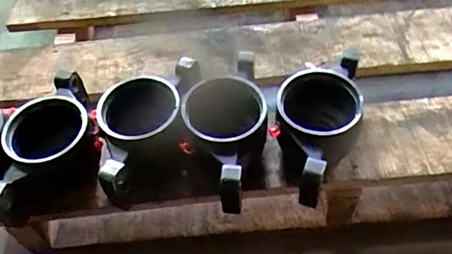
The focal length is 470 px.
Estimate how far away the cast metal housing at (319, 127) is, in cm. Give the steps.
Edge pixels: (303, 70), (315, 207)
Actual span ~ 19.5 cm
Span in the image = sqrt((315 - 303)**2 + (207 - 70)**2) = 138 px
Depth = focal length * actual span / span in the image = 470 * 19.5 / 138 = 66.4 cm
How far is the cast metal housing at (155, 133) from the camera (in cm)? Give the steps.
Edge pixels: (152, 75), (152, 201)
Actual span ~ 17.7 cm
Span in the image = 201 - 75 = 126 px
Depth = focal length * actual span / span in the image = 470 * 17.7 / 126 = 66.0 cm
